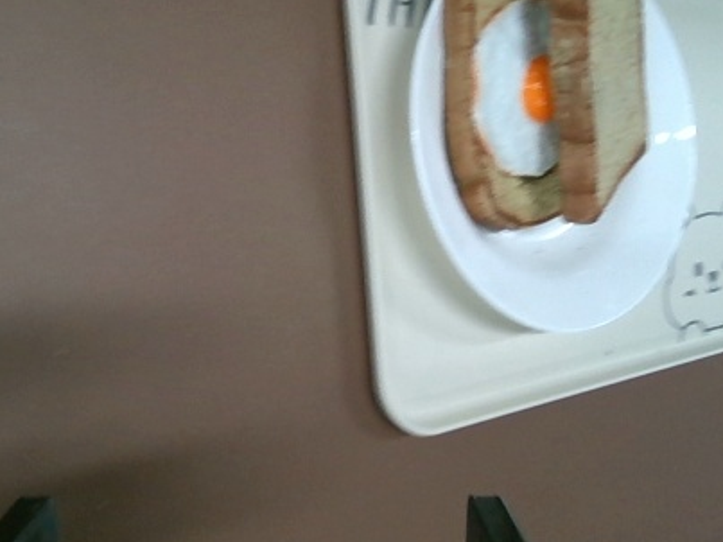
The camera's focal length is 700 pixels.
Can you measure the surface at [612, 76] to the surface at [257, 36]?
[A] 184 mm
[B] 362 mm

A

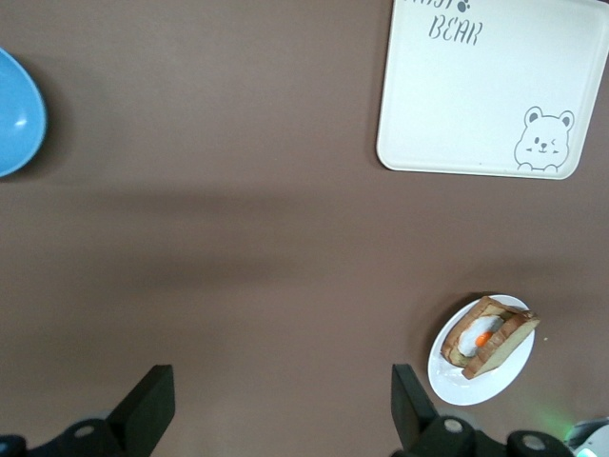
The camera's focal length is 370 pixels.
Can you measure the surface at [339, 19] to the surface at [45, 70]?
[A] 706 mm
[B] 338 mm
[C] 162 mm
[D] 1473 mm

B

